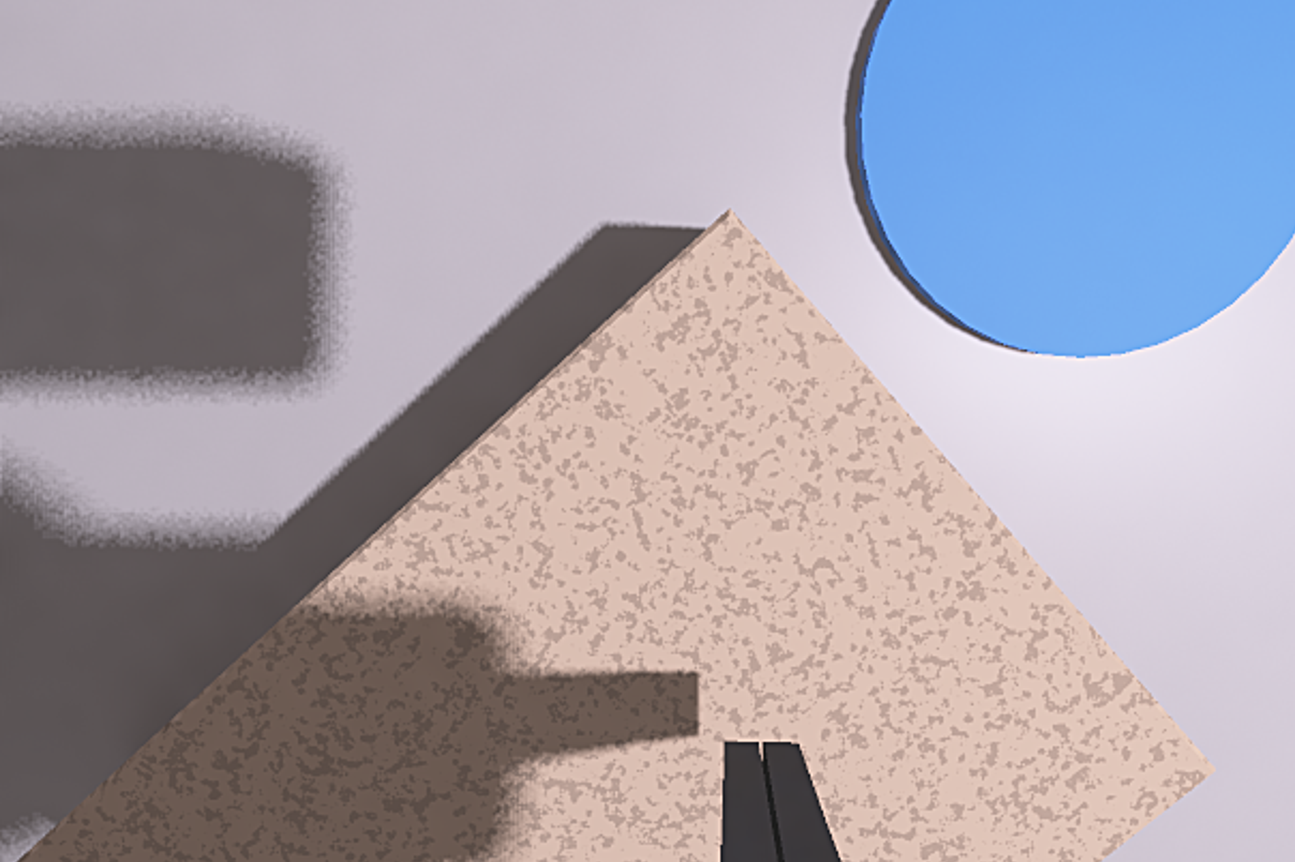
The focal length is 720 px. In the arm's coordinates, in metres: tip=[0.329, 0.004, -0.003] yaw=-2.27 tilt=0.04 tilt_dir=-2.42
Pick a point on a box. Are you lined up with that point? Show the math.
Box: at (644, 642)
Spot straight below the gripper: (744, 697)
Gap right in the picture ≈ -0.016 m
Gap up in the picture ≈ 0.009 m
Picture right, in the arm's axes = (cos(yaw), sin(yaw)) = (cos(-2.27), sin(-2.27)) = (-0.644, -0.765)
Picture up, in the arm's axes = (-sin(yaw), cos(yaw)) = (0.765, -0.644)
Move = gap right * picture right + gap up * picture up = -0.016 * (-0.644, -0.765) + 0.009 * (0.765, -0.644) = (0.017, 0.006) m
Target = tip + move = (0.329, 0.004) + (0.017, 0.006) = (0.346, 0.010) m
Distance to move = sqrt(0.017^2 + 0.006^2) = 0.018 m
Lined up (within 0.02 m)? 0.018 < 0.02, so yes
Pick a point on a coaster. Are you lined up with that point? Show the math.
Coaster: at (1096, 110)
Spot straight below the gripper: (744, 697)
Gap right in the picture ≈ 0.066 m
Gap up in the picture ≈ 0.097 m
Picture right, in the arm's axes = (cos(yaw), sin(yaw)) = (cos(-2.27), sin(-2.27)) = (-0.644, -0.765)
Picture up, in the arm's axes = (-sin(yaw), cos(yaw)) = (0.765, -0.644)
Move = gap right * picture right + gap up * picture up = 0.066 * (-0.644, -0.765) + 0.097 * (0.765, -0.644) = (0.032, -0.113) m
Target = tip + move = (0.329, 0.004) + (0.032, -0.113) = (0.361, -0.109) m
Distance to move = sqrt(0.032^2 + (-0.113)^2) = 0.117 m
Lined up (within 0.02 m)? 0.117 >= 0.02, so no
